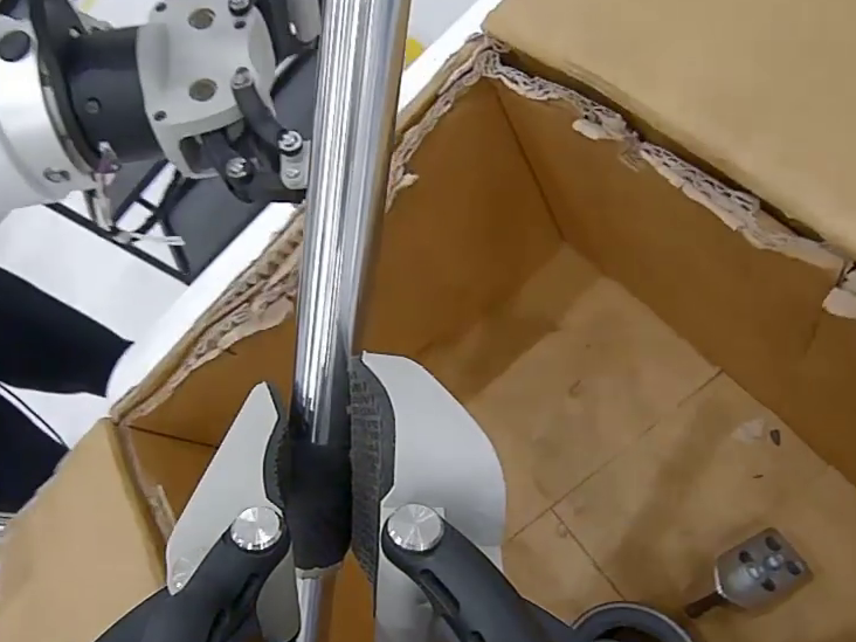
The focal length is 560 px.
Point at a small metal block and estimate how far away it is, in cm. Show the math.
Location: (763, 572)
Edge pixels: (687, 612), (797, 550)
Size in the image = √((797 - 687)² + (612 - 550)²) = 126 px
Actual size ≈ 5.5 cm
Distance from the camera = focal length × actual size / size in the image = 560 × 5.5 / 126 = 24.4 cm
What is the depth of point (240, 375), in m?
0.267
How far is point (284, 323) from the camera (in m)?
0.254
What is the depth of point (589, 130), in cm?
18.5
